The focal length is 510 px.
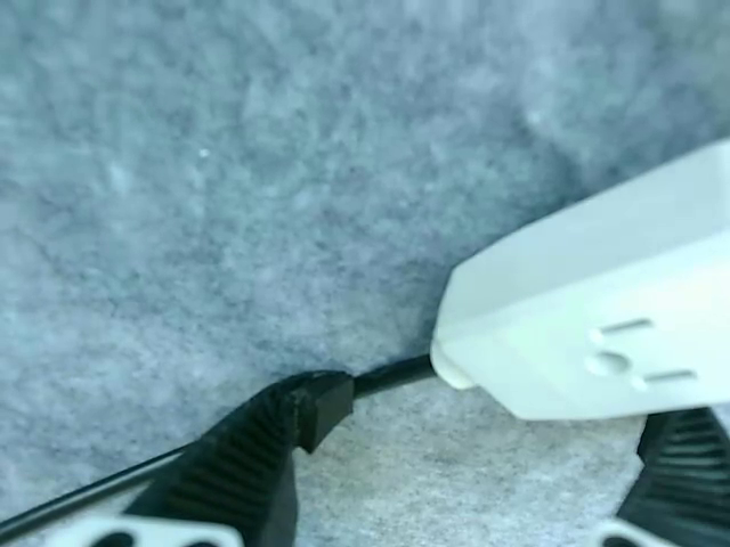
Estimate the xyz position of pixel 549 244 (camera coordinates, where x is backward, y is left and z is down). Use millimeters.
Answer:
(-69, -23, -4)

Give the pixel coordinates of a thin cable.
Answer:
(394,370)

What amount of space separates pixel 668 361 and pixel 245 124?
0.212 ft

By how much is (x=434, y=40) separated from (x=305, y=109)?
0.02 metres

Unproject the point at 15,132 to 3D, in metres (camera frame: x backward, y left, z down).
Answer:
(-0.078, 0.055, -0.021)

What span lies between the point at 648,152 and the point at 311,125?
0.154ft

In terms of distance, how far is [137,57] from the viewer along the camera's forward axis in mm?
69

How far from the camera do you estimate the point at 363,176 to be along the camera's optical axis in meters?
0.08

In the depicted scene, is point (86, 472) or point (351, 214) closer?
point (351, 214)

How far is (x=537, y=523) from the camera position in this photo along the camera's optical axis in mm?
131

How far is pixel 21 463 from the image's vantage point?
0.13m

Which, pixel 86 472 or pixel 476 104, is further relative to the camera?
pixel 86 472

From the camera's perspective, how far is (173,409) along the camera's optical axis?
0.12m

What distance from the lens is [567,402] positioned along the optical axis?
77 millimetres

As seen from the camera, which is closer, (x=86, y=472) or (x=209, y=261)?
(x=209, y=261)

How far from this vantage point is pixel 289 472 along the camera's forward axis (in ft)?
0.30

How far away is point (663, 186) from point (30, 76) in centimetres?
8.5

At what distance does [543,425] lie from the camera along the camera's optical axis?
0.359 ft
